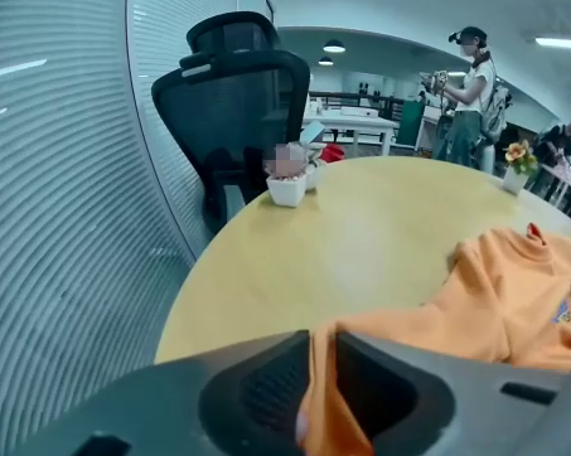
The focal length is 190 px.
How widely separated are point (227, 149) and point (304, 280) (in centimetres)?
53.6

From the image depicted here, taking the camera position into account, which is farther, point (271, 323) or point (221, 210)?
point (221, 210)

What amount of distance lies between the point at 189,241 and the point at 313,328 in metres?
0.807

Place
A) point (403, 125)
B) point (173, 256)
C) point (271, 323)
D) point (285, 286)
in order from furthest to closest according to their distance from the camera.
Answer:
1. point (403, 125)
2. point (173, 256)
3. point (285, 286)
4. point (271, 323)

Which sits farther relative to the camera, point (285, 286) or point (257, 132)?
point (257, 132)

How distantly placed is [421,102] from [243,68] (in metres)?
3.910

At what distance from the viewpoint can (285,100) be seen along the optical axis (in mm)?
441

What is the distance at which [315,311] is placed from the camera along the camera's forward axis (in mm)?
159

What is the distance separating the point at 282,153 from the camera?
0.914 ft

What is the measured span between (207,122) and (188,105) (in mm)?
77

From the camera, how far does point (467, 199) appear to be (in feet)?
0.960

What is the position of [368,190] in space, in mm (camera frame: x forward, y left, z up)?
(336, -156, 73)

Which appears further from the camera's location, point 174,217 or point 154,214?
point 174,217

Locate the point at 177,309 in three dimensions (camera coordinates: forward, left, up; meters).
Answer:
(0.176, 0.112, -0.079)

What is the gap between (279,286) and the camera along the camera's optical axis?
187mm

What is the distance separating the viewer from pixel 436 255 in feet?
0.623

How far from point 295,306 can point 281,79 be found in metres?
0.496

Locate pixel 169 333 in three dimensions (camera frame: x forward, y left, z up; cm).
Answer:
(15.6, 11.2, -9.5)

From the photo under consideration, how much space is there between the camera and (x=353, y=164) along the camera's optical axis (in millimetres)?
463

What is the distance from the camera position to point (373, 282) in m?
0.175

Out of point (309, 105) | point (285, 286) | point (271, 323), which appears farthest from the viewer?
point (309, 105)

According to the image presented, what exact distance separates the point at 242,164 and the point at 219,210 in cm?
21.7

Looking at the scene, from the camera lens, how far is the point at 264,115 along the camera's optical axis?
0.482 meters
